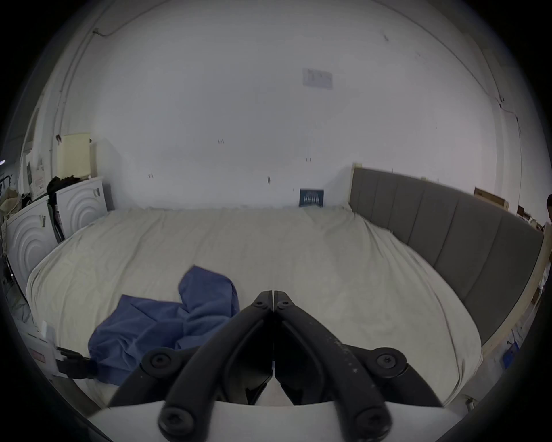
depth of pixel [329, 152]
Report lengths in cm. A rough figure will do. 105 cm
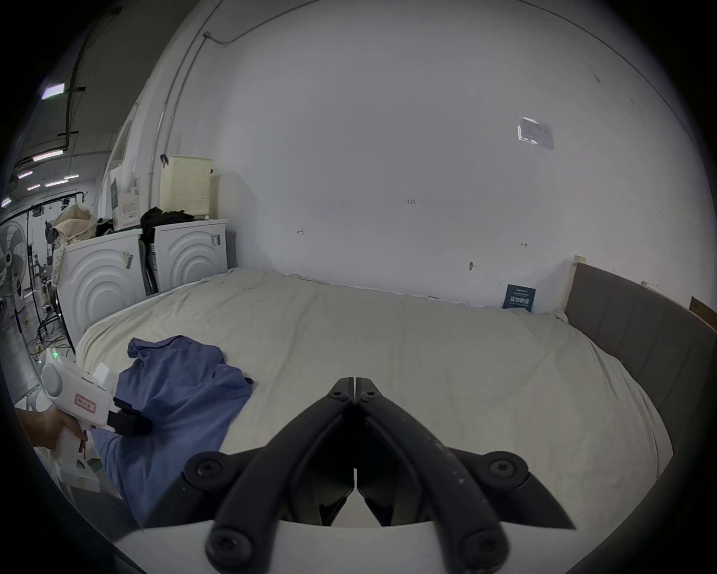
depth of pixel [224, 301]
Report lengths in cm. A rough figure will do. 75 cm
